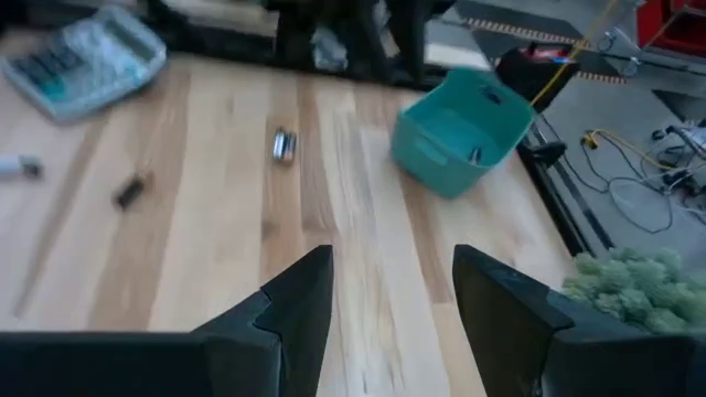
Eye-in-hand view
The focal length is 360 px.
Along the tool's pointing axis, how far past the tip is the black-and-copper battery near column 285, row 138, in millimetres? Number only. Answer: 350
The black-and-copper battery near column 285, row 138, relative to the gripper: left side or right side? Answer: left
